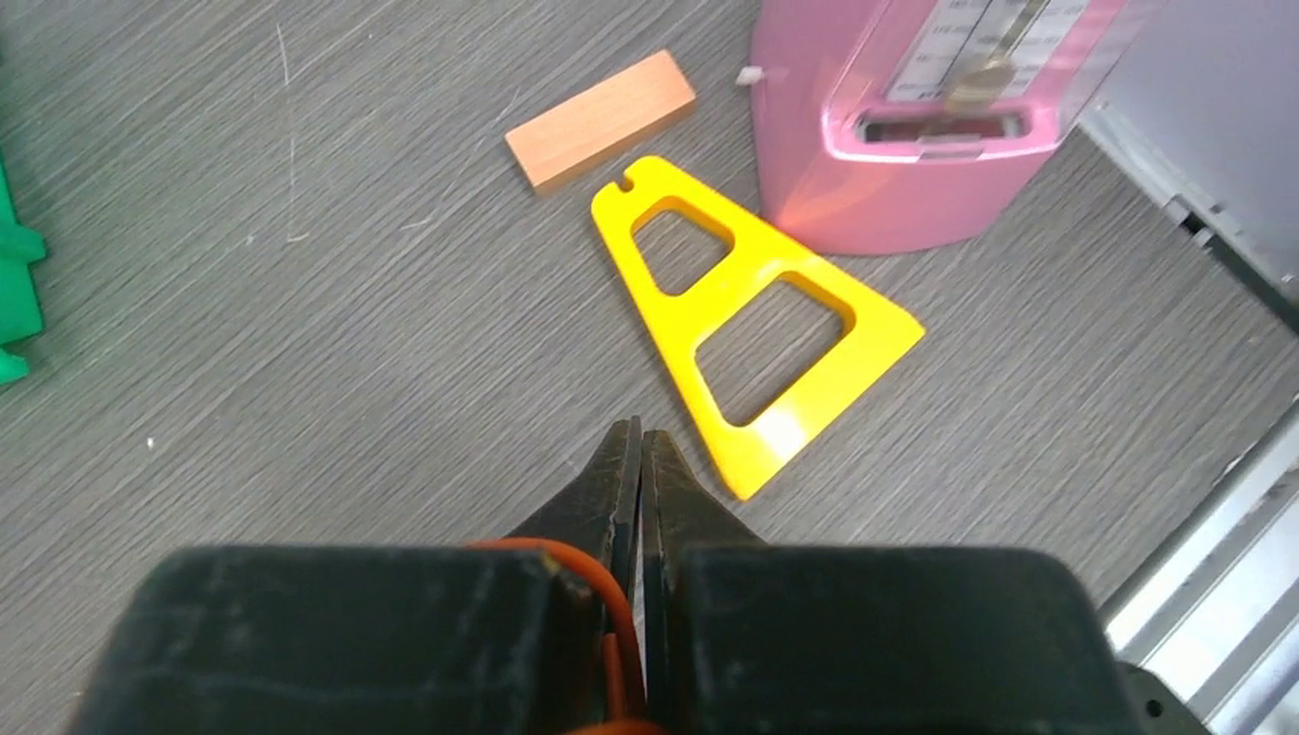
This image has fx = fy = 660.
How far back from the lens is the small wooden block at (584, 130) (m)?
0.262 m or so.
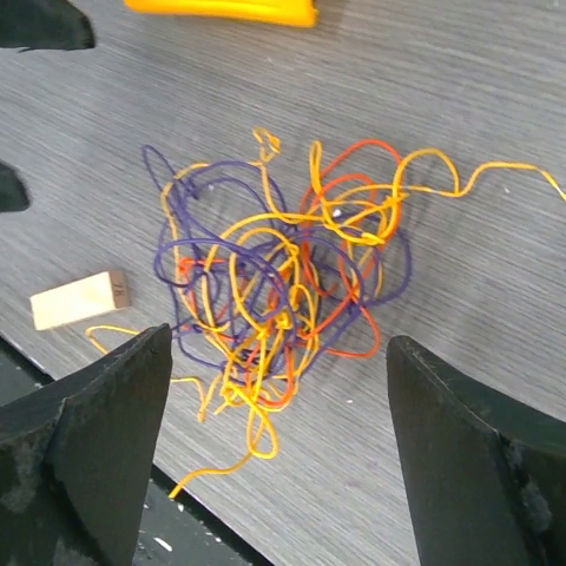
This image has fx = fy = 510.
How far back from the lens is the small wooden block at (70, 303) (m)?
0.335 m or so.
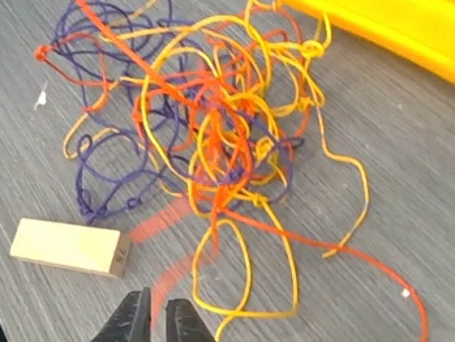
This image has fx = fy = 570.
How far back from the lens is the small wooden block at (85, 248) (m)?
0.322 m or so.
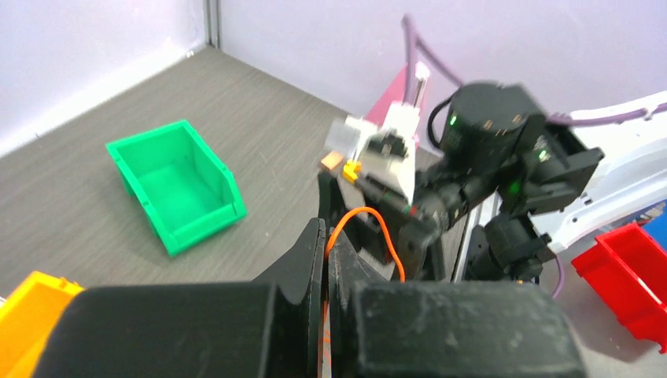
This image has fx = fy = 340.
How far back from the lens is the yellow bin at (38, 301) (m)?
0.358 m or so.
